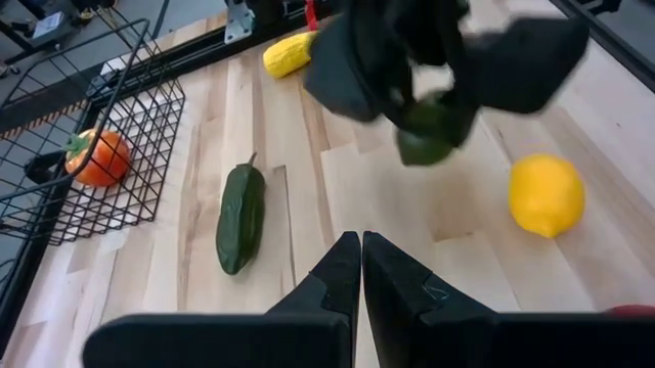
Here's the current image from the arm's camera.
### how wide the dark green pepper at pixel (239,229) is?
The span of the dark green pepper at pixel (239,229) from edge to edge is 4.4 cm.

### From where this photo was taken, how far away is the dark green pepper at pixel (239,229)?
Measured from the camera, the dark green pepper at pixel (239,229) is 32.9 cm away.

